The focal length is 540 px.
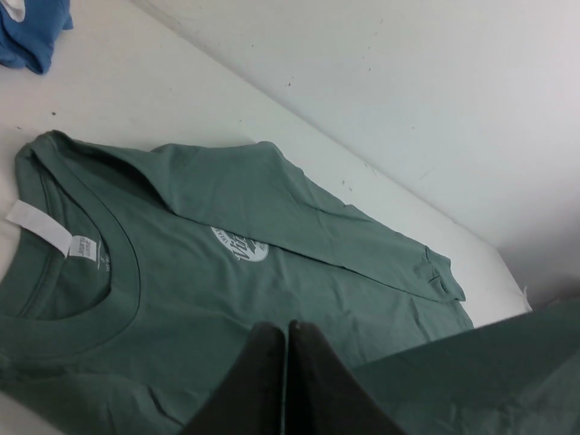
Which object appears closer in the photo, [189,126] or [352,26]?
[189,126]

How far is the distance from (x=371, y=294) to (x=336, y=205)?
0.14 metres

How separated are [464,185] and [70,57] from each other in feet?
2.49

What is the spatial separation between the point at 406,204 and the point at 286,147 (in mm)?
320

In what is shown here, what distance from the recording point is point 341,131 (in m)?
0.94

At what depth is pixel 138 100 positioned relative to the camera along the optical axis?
0.59m

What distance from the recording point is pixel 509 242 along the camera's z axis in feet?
3.95

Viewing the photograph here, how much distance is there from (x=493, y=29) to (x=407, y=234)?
0.34 metres

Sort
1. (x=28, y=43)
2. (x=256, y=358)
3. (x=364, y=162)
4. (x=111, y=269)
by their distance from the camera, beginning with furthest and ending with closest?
1. (x=364, y=162)
2. (x=28, y=43)
3. (x=111, y=269)
4. (x=256, y=358)

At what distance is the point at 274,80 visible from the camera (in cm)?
85.2

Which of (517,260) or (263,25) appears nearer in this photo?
(263,25)

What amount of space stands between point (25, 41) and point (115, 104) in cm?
10.2

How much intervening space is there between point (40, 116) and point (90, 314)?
0.21 m

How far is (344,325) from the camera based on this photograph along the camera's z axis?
1.959 ft

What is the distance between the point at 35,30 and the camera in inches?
19.40

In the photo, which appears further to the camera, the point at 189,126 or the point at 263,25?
the point at 263,25

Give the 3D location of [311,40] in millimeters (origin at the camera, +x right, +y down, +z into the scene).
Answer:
(31, -257, 800)

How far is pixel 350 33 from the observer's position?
2.597ft

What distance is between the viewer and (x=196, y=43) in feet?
2.57

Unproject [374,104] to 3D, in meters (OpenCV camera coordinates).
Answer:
(0.138, -0.184, 0.897)

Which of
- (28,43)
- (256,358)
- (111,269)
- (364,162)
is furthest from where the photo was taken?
(364,162)

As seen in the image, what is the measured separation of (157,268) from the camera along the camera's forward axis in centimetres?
42.8

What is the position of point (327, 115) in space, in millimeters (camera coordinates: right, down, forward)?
(62, -171, 913)
